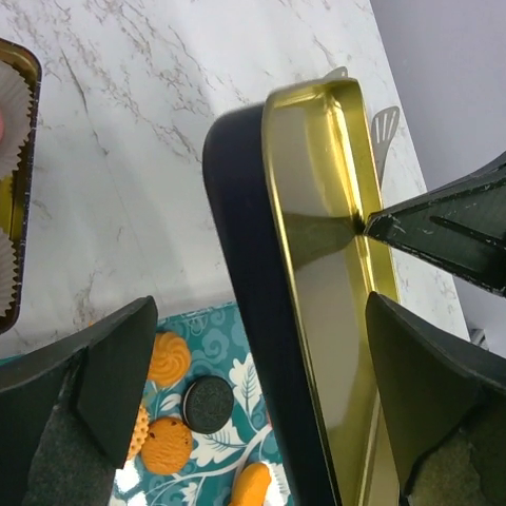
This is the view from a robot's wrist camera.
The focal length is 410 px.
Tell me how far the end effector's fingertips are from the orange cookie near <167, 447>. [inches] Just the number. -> 8.6
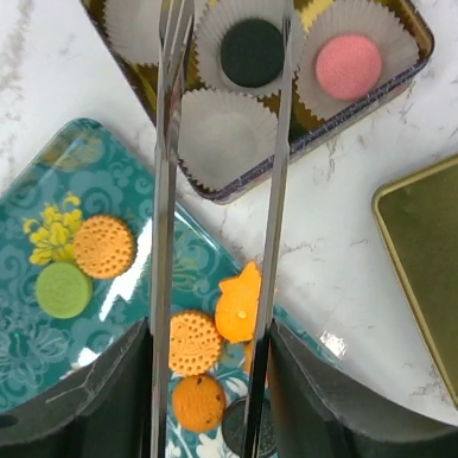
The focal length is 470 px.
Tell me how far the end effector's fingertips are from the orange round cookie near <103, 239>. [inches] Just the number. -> 8.6
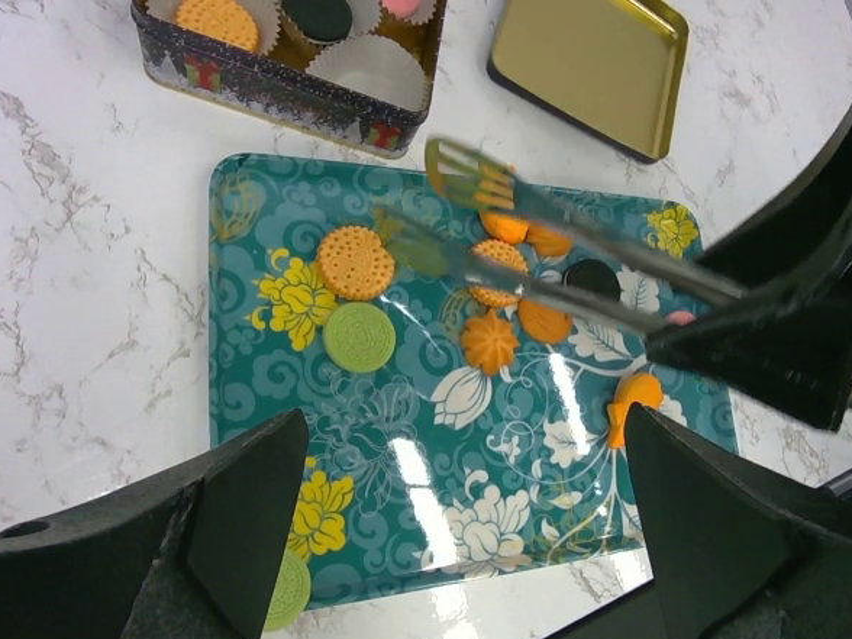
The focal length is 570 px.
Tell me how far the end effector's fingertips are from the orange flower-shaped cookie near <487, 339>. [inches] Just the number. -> 9.2
